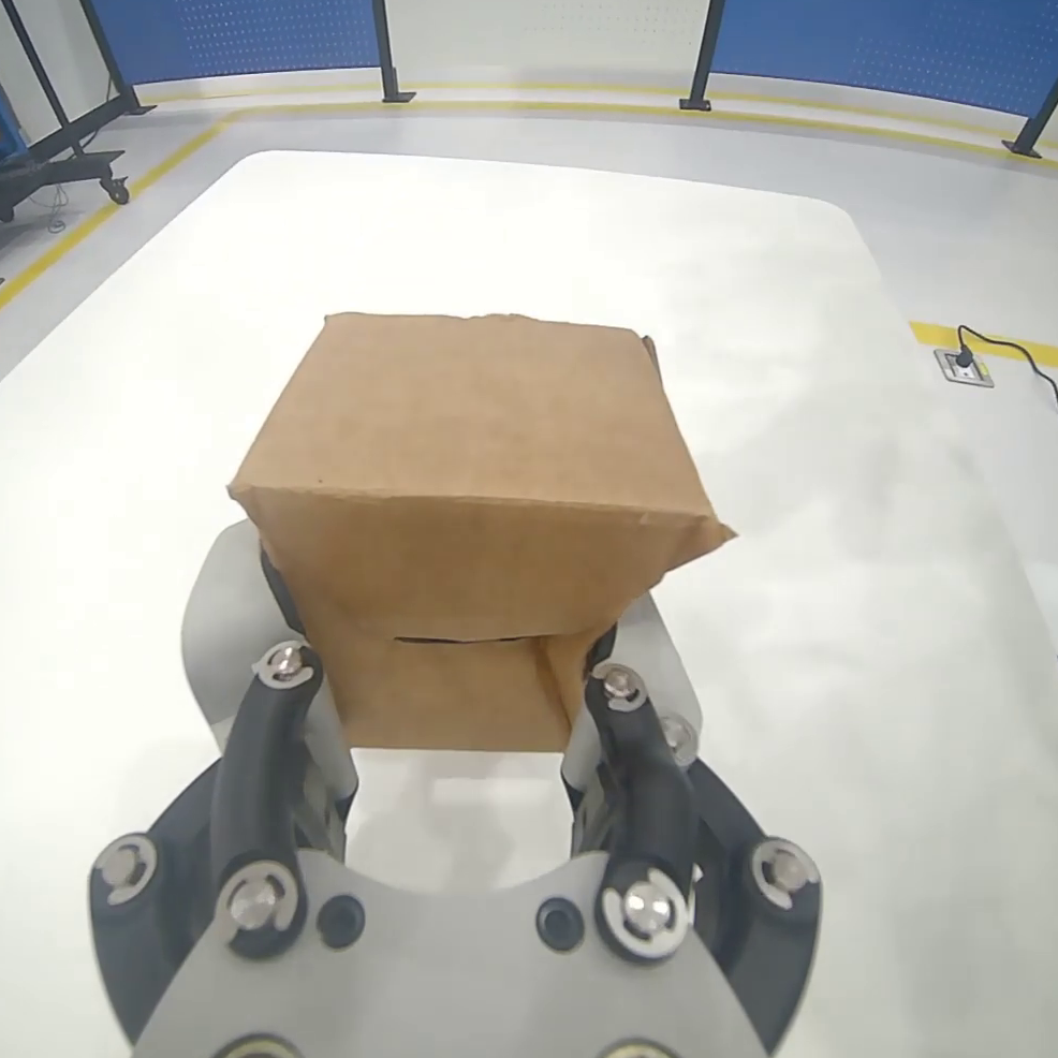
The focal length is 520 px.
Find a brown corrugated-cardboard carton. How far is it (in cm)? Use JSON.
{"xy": [459, 498], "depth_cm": 8.2}
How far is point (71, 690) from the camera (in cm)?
20.8
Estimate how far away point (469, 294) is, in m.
0.36
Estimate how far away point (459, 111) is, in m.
2.25
